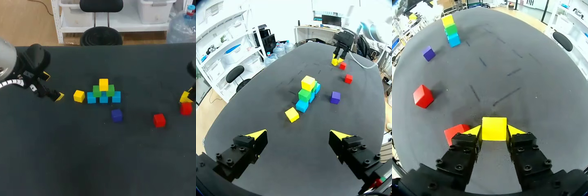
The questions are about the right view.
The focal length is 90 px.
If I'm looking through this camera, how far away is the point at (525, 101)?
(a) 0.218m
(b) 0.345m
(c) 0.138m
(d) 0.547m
c

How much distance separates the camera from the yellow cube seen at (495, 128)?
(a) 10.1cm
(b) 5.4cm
a

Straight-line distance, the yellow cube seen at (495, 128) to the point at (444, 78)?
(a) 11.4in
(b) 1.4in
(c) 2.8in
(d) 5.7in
d

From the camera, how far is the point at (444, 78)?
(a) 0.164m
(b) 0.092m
a

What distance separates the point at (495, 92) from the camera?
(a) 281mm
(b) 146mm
b

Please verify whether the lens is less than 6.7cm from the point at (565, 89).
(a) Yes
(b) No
b

